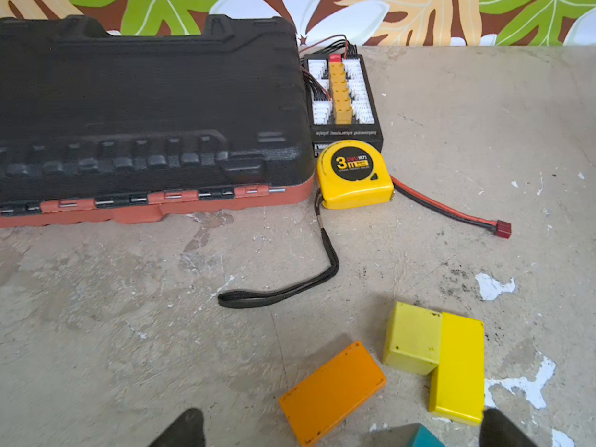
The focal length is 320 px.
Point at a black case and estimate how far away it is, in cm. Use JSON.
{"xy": [67, 112], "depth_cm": 22.7}
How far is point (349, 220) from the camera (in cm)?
26.7
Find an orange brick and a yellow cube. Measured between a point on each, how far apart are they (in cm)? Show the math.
Orange brick: at (345, 382), depth ≈ 18.8 cm
Yellow cube: at (413, 332), depth ≈ 19.1 cm
Difference in the image plane ≈ 4.8 cm
Depth difference = 19.1 − 18.8 = 0.3 cm
Distance = √(difference in the image plane² + depth difference²) = √(4.8² + 0.3²) = 4.8 cm
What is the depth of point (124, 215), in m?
0.236
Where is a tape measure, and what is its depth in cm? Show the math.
Position in the image: (355, 182)
Edge pixels: (348, 139), (360, 207)
Size in pixels = √((360 − 348)² + (207 − 139)²) = 69 px
True size ≈ 5.6 cm
Depth = focal length × true size ÷ size in pixels = 320 × 5.6 ÷ 69 = 26.0 cm
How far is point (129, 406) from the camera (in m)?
0.187
